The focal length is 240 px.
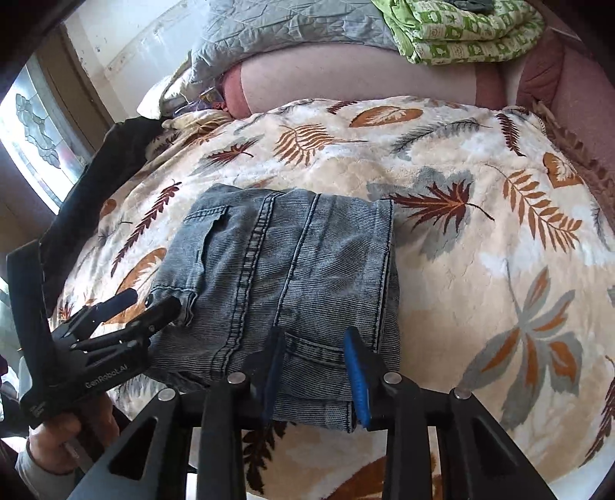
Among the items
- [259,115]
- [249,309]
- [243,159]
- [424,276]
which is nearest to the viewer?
[249,309]

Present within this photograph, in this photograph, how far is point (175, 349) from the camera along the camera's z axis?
0.477ft

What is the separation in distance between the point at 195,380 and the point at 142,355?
0.143 ft

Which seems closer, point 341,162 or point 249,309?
point 249,309

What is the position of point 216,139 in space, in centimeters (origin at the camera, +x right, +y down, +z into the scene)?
(-23.6, -32.7, 48.5)

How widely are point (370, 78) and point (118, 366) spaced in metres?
0.665

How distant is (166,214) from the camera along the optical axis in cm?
34.2

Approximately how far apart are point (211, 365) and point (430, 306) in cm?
16.8

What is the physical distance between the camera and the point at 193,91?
0.506 meters

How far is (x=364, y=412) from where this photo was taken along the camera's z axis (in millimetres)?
66

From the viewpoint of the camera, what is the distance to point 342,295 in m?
0.150

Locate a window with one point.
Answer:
(34, 127)

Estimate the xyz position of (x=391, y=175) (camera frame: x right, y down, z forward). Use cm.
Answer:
(9.8, -11.8, 26.2)

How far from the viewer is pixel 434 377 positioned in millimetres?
142

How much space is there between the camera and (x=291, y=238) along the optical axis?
0.182m

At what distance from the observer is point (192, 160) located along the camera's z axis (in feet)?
1.452

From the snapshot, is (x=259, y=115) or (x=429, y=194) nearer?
(x=429, y=194)

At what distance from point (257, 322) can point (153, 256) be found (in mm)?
245

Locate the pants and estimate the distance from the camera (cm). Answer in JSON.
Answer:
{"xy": [277, 269], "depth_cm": 17.1}
